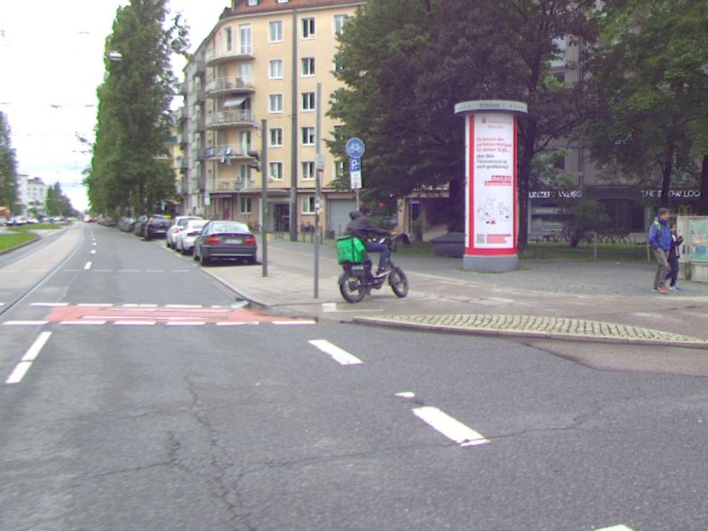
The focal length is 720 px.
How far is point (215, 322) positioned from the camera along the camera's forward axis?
35.0ft

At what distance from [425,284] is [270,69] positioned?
1909 inches

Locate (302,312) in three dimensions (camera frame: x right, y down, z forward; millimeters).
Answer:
(-797, 725, 12036)

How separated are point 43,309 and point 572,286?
31.7 ft

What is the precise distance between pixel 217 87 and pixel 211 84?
0.73 m

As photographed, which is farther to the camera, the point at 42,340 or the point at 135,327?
the point at 135,327

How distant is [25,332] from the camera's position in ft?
31.7

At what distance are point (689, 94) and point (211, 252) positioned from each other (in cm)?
1544

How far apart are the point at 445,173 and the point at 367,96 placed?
3937 mm

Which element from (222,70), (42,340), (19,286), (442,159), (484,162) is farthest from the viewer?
(222,70)

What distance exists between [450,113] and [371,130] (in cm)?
453

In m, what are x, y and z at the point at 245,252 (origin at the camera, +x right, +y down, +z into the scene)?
(-3.33, -0.41, 23.48)

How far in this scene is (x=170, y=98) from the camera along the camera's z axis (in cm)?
6977

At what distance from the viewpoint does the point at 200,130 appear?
75.4 m

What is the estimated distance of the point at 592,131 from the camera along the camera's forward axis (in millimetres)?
27924

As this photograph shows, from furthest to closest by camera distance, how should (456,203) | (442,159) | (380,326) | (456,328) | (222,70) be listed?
(222,70) → (456,203) → (442,159) → (380,326) → (456,328)

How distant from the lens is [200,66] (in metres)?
73.0

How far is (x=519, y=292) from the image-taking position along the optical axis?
45.5 feet

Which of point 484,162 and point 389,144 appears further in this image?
point 389,144

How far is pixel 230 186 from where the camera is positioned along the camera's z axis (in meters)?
63.2

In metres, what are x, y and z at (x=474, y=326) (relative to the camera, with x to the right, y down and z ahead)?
(1.65, 0.80, 9.78)

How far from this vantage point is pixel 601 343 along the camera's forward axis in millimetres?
8730

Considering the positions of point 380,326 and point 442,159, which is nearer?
point 380,326
